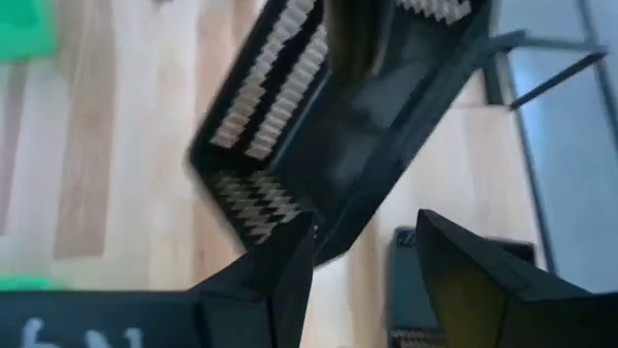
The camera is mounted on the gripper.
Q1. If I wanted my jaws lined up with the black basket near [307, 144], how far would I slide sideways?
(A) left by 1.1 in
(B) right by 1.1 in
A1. A

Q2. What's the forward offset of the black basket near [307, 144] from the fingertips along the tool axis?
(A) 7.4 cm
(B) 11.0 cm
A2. B

